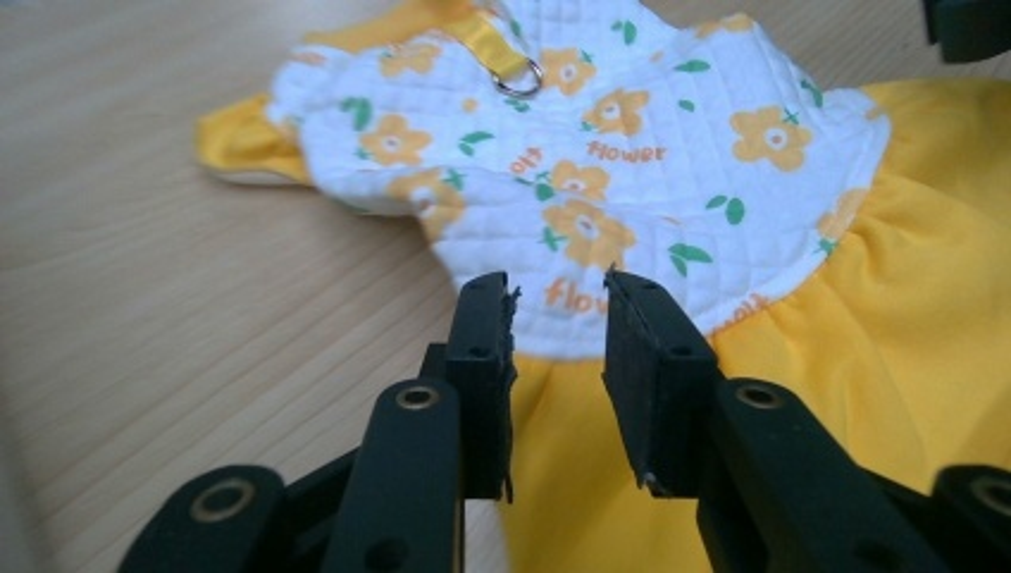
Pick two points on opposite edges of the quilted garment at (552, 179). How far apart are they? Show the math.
True size ≈ 20.0 cm
Edge pixels: (313, 179), (871, 179)
Apparent size = 871 − 313 = 558 px
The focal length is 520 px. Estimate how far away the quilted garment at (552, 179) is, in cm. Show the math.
Depth = focal length × true size ÷ apparent size = 520 × 20.0 ÷ 558 = 18.6 cm
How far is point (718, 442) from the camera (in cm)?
6.7
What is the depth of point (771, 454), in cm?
5.7
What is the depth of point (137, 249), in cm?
20.1
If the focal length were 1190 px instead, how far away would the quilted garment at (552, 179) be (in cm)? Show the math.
Depth = focal length × true size ÷ apparent size = 1190 × 20.0 ÷ 558 = 42.7 cm
